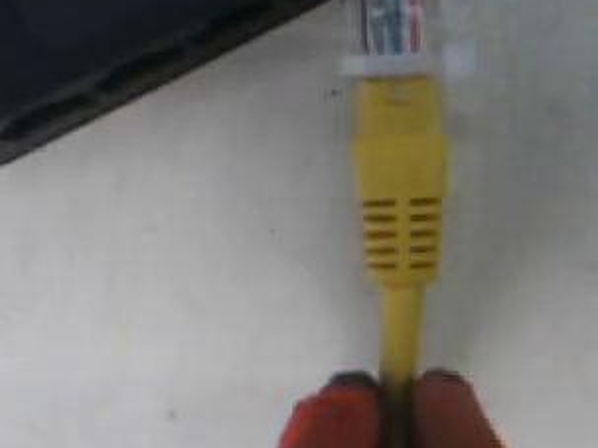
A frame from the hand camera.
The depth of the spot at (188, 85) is 0.141 metres.
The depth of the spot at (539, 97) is 0.136 metres.
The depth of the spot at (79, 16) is 0.118 metres.
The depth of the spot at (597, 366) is 0.136 metres.
